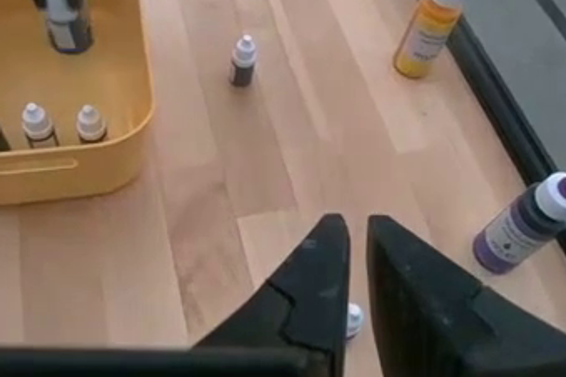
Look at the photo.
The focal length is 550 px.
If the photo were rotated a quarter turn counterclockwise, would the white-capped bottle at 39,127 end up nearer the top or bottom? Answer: Bottom.
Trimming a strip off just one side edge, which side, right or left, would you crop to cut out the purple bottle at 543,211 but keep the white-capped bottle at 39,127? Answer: Right.
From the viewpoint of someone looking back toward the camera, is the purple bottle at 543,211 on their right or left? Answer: Left.
